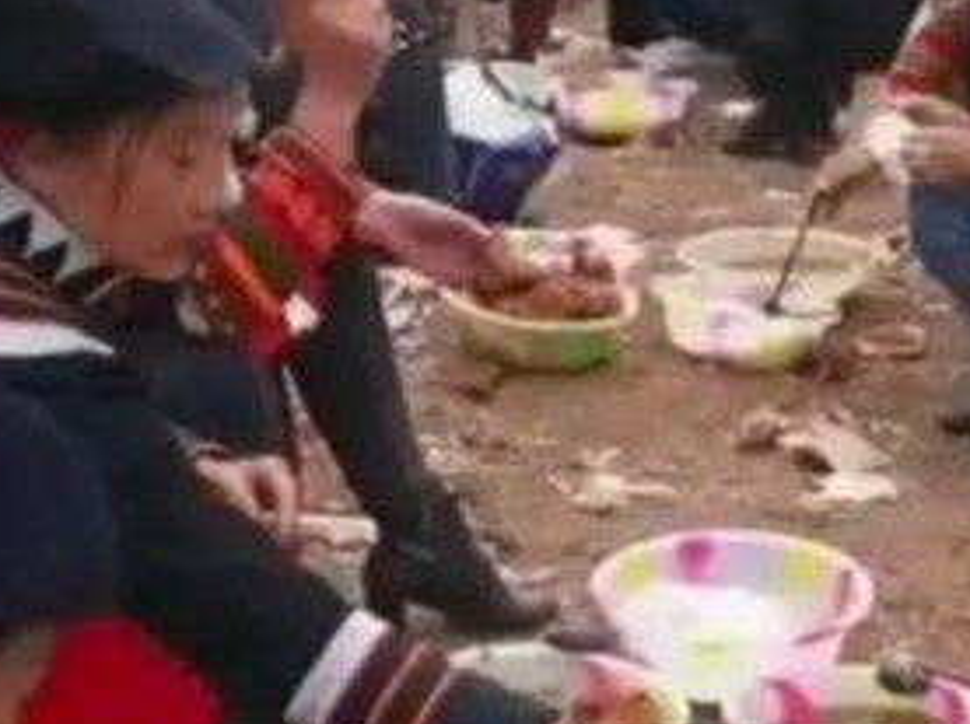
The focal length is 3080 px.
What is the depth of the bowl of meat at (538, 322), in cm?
566.4
